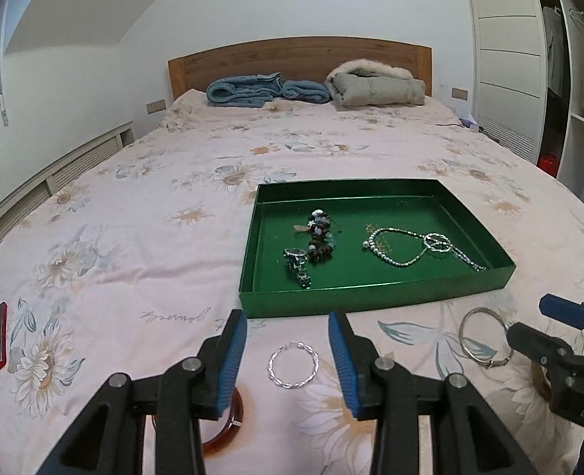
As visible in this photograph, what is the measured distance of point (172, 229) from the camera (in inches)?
14.52

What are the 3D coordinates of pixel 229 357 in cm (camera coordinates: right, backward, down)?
(-2.3, -8.3, 4.3)

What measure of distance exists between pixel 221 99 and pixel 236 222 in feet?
3.854

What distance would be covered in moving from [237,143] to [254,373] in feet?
2.362

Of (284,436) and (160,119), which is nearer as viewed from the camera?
(284,436)

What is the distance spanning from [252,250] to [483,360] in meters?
0.265

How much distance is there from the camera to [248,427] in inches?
5.62

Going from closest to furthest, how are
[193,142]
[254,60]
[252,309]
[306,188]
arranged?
1. [252,309]
2. [306,188]
3. [193,142]
4. [254,60]

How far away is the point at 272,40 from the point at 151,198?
149.9cm

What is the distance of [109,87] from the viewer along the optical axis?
1.284 m

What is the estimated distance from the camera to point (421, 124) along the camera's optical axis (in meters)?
0.956

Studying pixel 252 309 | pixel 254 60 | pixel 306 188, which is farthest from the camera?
pixel 254 60

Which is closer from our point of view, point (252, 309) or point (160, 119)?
point (252, 309)

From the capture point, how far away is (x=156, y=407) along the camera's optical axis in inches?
2.29

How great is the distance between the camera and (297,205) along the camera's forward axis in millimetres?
386

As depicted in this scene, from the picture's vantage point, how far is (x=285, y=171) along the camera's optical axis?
1.700ft

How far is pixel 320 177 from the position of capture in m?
0.479

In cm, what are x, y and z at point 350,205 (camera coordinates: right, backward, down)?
(8.9, -37.9, -4.9)

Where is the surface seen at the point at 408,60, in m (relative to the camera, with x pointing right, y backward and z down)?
(0.821, -1.345, -1.252)

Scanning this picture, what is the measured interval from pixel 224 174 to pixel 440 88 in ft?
6.204

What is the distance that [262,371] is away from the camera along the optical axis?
181 millimetres

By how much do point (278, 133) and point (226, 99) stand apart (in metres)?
0.654

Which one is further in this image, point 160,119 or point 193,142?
point 160,119
